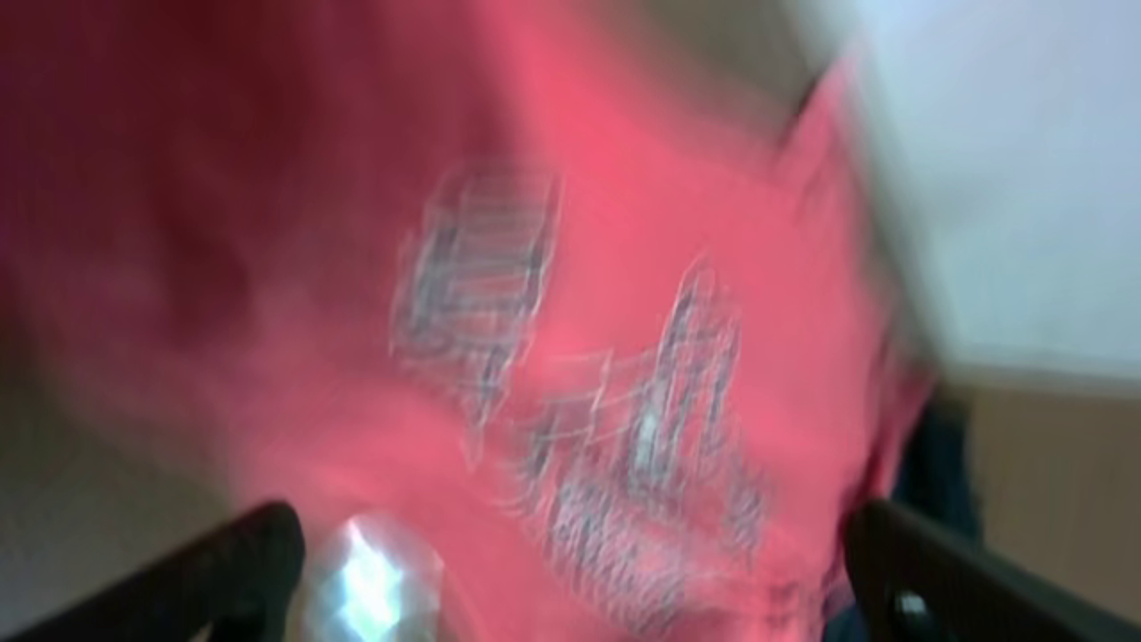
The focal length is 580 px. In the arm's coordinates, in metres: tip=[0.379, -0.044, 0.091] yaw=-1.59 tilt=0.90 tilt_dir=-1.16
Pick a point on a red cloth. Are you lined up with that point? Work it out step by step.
Red cloth: pixel (259, 143)
Where the gripper would land if it went straight down: (296, 410)
Offset right in the picture ≈ -0.007 m
Offset up in the picture ≈ 0.071 m
Picture right, in the arm's axes = (cos(yaw), sin(yaw)) = (cos(-1.59), sin(-1.59)) = (-0.019, -1.000)
Picture up, in the arm's axes = (-sin(yaw), cos(yaw)) = (1.000, -0.019)
Move = offset right * picture right + offset up * picture up = -0.007 * (-0.019, -1.000) + 0.071 * (1.000, -0.019) = (0.071, 0.006) m
New position = tip + move = (0.379, -0.044) + (0.071, 0.006) = (0.450, -0.038) m
Distance to move = sqrt(0.071^2 + 0.006^2) = 0.071 m
Lined up (within 0.02 m)? 0.071 >= 0.02, so no
